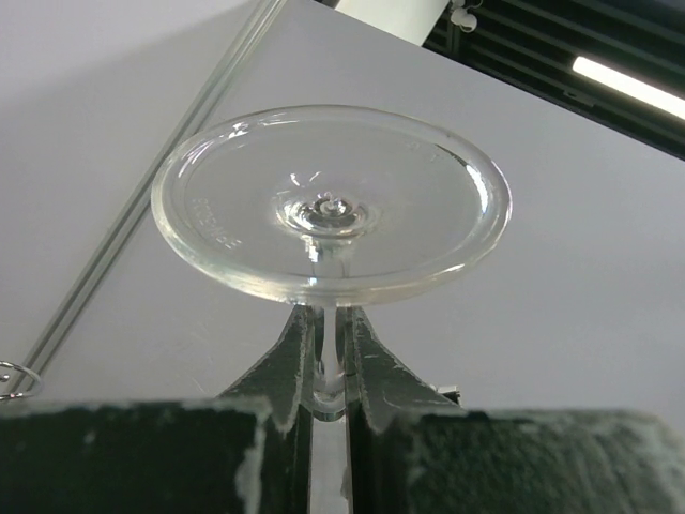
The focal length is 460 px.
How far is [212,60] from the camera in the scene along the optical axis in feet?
2.687

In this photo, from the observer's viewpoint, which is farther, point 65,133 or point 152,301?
point 152,301

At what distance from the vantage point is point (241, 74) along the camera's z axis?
0.843 meters

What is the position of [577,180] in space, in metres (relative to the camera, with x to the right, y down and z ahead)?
(0.359, -0.117, 0.703)

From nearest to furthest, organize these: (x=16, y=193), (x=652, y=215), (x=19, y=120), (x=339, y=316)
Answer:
(x=339, y=316) → (x=19, y=120) → (x=16, y=193) → (x=652, y=215)

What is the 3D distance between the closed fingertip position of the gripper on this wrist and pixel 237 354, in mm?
643

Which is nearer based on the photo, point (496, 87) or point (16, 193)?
point (16, 193)

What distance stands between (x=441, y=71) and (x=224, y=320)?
1.817ft

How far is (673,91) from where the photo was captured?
2188 millimetres

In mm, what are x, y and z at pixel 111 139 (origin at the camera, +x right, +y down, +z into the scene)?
(-359, -182, 718)

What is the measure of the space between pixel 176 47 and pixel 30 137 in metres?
0.263

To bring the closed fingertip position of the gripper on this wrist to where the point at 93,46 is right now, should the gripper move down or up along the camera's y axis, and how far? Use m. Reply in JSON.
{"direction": "up", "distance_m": 0.301}

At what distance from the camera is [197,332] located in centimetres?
77.2

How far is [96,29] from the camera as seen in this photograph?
0.607m

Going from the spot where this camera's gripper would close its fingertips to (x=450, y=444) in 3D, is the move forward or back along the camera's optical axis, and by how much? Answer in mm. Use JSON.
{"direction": "back", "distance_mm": 117}

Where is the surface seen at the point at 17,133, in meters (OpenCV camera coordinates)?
(-0.415, -0.158, 0.587)

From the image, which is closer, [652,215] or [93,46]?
[93,46]

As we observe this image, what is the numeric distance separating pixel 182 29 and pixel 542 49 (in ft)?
7.134

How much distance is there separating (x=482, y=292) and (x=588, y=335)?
158mm

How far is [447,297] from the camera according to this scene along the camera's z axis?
0.705 m

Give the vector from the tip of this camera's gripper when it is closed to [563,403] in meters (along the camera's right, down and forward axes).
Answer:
(0.314, 0.188, 0.500)

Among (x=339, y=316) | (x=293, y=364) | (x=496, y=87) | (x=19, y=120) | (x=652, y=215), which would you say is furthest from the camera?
(x=496, y=87)

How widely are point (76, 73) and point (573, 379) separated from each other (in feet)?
2.634

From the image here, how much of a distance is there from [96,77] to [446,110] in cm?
52.9

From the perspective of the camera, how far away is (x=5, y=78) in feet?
1.785

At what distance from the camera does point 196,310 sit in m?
0.780

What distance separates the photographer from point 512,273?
2.279 ft
